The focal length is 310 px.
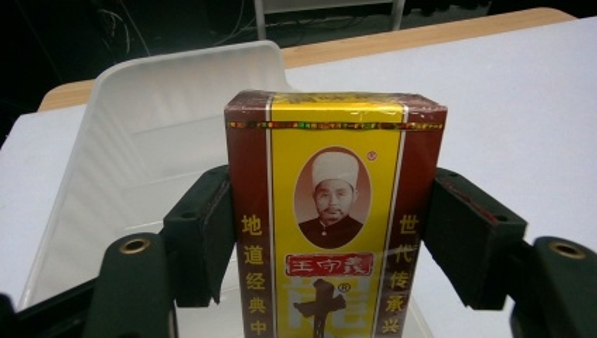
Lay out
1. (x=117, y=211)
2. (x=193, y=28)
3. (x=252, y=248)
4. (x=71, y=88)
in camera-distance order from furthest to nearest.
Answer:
(x=193, y=28), (x=71, y=88), (x=117, y=211), (x=252, y=248)

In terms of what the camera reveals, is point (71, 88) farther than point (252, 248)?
Yes

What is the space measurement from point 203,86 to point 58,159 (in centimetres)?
16.6

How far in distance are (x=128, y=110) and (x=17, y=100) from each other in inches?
47.42

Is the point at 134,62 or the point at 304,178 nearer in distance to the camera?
the point at 304,178

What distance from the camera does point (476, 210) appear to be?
2.79 inches

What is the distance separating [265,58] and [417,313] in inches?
7.51

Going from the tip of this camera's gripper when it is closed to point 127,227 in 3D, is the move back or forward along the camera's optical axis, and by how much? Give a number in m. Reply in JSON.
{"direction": "forward", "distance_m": 0.060}

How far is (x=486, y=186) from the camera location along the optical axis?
0.245 meters

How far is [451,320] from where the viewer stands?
180 millimetres

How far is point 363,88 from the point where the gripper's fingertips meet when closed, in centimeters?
25.4

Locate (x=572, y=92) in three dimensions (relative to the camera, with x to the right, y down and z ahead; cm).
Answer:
(29.5, -8.3, 32.7)

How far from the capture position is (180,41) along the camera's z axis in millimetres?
1446

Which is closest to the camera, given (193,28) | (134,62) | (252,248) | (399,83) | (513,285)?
(513,285)

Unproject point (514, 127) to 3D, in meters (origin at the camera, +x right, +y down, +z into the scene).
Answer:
(0.208, -0.040, 0.292)

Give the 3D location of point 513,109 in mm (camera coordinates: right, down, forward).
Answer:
(220, -62, 310)

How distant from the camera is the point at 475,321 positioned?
0.179m

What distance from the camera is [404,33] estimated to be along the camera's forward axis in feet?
1.526

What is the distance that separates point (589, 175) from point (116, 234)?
35.0 cm

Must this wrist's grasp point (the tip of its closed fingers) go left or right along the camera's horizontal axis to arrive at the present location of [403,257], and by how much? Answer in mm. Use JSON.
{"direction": "right", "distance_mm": 22}

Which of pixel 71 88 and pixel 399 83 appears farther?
pixel 71 88

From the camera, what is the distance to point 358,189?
85mm

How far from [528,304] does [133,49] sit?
5.716 ft

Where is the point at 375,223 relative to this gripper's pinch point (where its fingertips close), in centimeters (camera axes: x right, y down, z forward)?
(1.2, 0.8, -2.6)

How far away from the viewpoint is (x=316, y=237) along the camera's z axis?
89 mm

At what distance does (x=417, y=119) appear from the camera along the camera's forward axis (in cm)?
7.8

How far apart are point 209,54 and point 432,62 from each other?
0.282 metres
